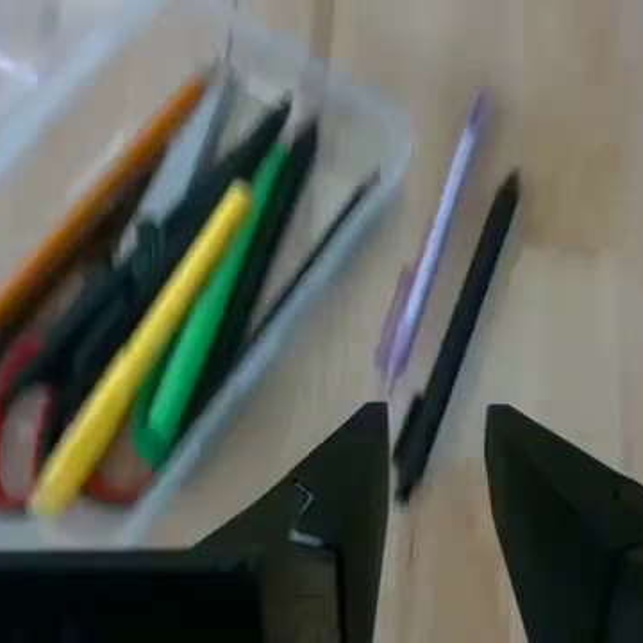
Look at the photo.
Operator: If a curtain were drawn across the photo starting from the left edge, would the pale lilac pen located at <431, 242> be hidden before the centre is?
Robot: No.
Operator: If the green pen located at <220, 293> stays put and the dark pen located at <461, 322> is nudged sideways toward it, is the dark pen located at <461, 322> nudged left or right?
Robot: Left.
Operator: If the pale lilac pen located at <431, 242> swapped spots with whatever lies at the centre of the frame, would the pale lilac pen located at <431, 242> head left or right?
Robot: Left.
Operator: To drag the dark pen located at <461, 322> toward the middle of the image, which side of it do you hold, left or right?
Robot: Left.
